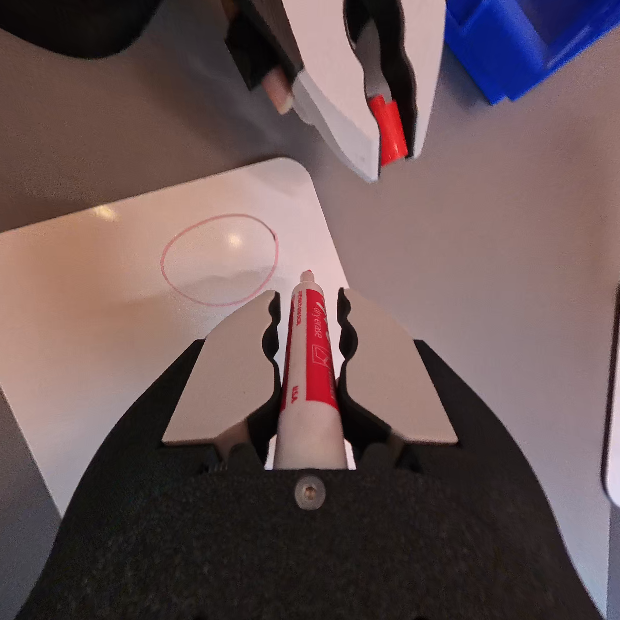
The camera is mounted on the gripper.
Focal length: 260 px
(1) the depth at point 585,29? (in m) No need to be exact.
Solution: 0.18 meters
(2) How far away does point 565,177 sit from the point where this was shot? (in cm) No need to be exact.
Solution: 24 centimeters
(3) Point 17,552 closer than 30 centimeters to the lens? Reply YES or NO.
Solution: YES
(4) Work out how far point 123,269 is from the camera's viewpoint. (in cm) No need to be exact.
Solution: 17 centimeters
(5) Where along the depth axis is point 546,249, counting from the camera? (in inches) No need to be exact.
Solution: 9 inches
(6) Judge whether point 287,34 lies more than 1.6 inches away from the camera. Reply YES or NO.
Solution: YES
